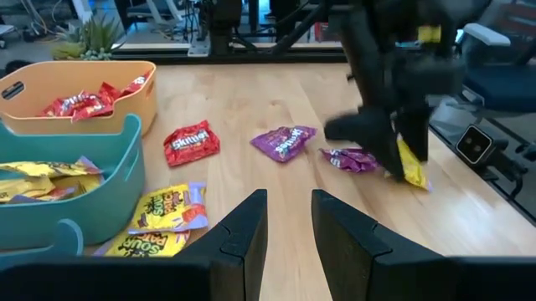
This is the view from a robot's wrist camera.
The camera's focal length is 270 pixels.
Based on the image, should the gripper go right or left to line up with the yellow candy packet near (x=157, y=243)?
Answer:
Left
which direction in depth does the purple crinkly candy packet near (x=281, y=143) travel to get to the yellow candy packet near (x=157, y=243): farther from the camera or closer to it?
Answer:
Closer
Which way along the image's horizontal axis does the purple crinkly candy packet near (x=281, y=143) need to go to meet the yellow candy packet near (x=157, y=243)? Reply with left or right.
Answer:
Left
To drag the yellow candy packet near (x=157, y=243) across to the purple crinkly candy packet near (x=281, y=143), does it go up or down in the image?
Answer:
Up
